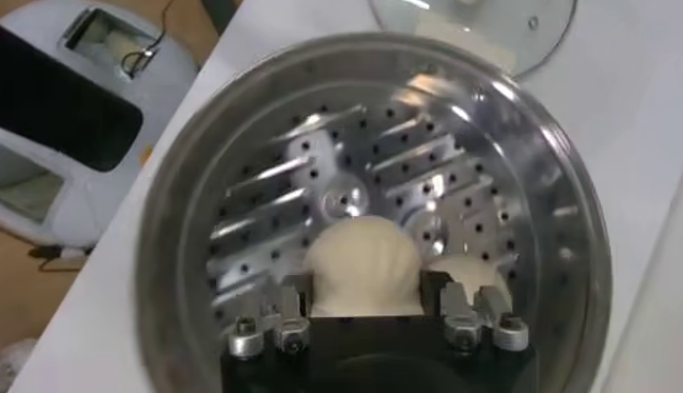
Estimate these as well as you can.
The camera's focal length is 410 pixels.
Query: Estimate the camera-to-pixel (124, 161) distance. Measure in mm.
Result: approx. 943 mm
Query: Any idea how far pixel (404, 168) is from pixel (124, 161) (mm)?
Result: approx. 827 mm
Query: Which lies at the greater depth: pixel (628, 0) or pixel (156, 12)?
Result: pixel (156, 12)
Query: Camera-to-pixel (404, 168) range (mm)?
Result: approx. 326 mm
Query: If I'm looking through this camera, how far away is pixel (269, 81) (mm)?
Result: approx. 271 mm
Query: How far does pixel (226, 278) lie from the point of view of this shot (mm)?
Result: approx. 307 mm
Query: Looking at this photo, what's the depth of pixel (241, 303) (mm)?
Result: approx. 307 mm
